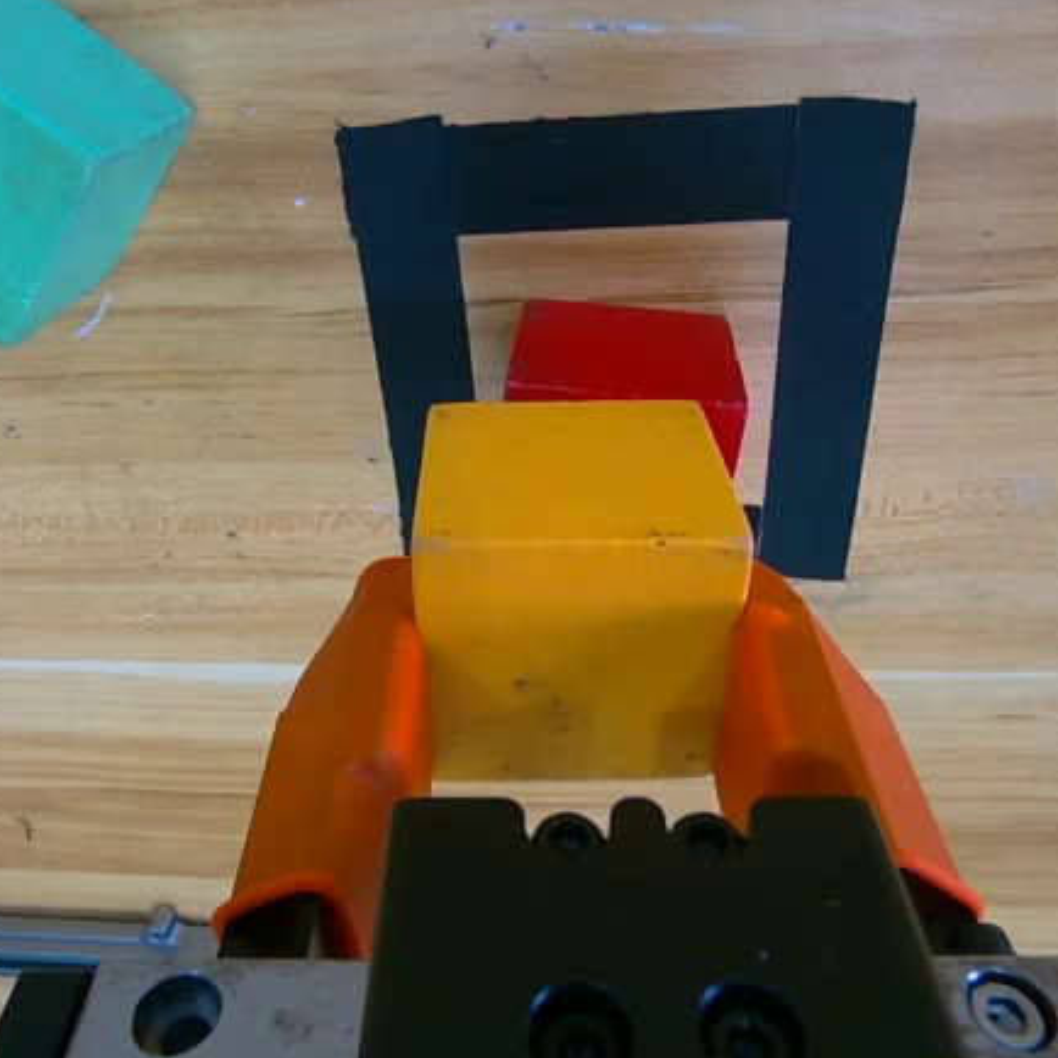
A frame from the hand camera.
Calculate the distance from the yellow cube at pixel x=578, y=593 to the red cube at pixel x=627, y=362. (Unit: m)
0.063 m
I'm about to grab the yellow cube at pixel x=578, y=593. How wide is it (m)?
0.042 m
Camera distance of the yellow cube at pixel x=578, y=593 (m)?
0.119 m
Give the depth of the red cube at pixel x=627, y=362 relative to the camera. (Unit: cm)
16.8 cm
